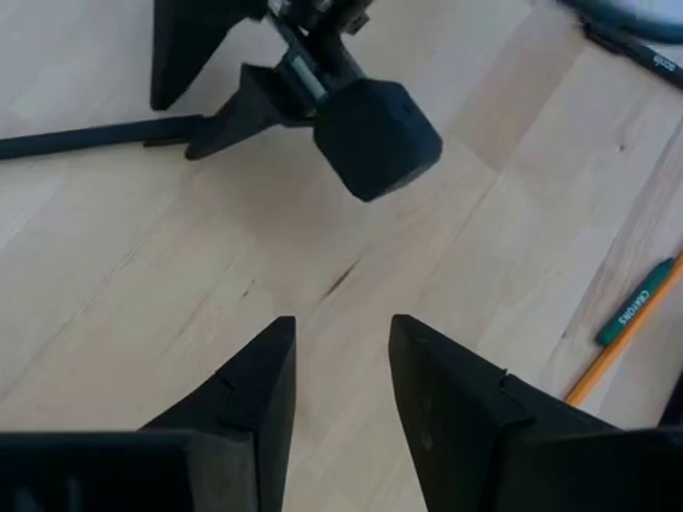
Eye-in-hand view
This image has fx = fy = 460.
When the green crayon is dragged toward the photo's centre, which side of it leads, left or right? left
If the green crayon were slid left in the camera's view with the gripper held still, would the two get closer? yes
